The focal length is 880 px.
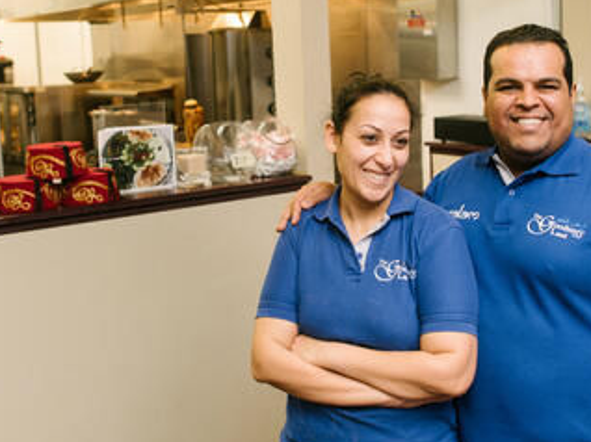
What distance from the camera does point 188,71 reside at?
20.8 ft

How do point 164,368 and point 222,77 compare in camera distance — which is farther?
point 222,77

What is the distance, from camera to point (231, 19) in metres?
6.75

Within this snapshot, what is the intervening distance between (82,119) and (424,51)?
355cm

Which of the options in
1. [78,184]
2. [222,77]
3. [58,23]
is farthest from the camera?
[58,23]

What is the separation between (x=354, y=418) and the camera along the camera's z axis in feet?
5.63

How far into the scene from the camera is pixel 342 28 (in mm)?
6765

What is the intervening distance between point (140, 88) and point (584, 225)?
18.5 ft

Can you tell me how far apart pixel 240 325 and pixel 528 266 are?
169 centimetres

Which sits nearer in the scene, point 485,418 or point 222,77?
point 485,418

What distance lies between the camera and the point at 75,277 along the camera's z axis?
9.48 feet

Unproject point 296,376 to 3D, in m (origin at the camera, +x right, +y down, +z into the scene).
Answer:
(0.00, 0.29, 1.71)

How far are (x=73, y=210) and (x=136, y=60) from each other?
15.1 ft

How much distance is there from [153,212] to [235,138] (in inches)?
21.2

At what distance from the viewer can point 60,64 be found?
9.48m

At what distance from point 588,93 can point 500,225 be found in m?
2.75

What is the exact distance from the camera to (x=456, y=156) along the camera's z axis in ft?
14.6

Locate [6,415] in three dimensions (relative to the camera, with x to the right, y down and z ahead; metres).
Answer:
(-0.89, 0.59, 2.81)

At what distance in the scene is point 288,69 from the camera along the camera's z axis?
3.33 m

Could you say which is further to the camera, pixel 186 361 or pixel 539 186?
pixel 186 361

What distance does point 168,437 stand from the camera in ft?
10.3

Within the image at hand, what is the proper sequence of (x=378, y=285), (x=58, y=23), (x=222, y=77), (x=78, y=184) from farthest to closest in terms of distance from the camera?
(x=58, y=23), (x=222, y=77), (x=78, y=184), (x=378, y=285)

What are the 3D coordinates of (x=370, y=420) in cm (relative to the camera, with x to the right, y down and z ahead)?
(14, 38, 170)
